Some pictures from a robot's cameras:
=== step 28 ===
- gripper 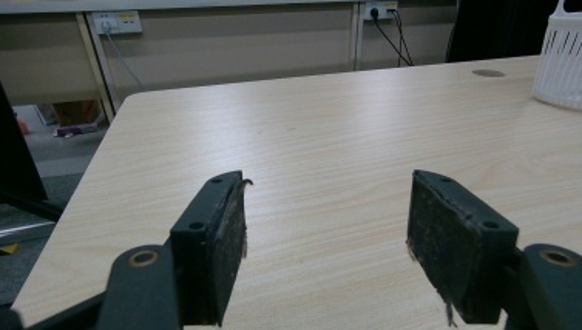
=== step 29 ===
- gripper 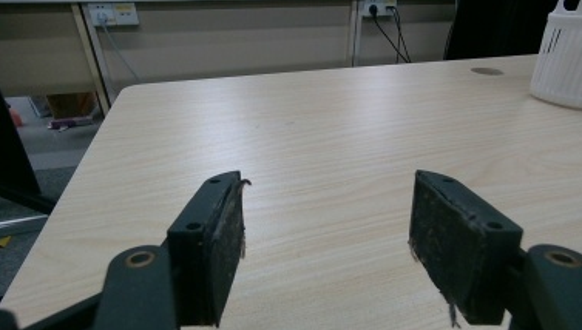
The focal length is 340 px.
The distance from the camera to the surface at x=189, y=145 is 0.31 metres.
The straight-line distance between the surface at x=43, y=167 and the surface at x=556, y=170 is 1.83 metres.
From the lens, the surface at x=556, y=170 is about 0.27 metres away.
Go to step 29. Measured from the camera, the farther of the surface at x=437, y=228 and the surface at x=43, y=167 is the surface at x=43, y=167.
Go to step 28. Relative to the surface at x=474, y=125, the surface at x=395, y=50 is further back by 1.36 metres.
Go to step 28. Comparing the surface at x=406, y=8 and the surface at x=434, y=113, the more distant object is the surface at x=406, y=8.
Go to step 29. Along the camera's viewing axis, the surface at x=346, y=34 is 1.64 metres out.
